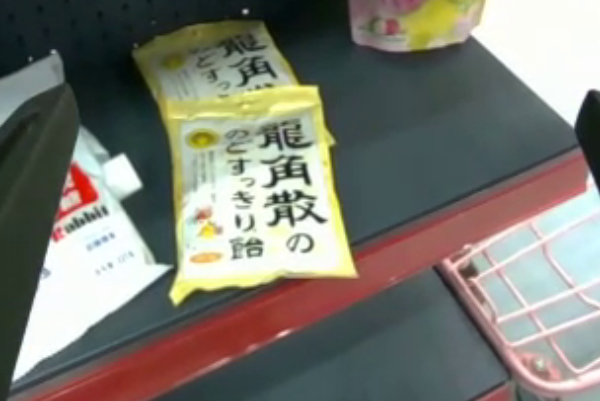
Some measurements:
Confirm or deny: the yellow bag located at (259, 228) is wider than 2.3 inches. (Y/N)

Y

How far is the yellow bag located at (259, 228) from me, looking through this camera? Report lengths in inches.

18.6

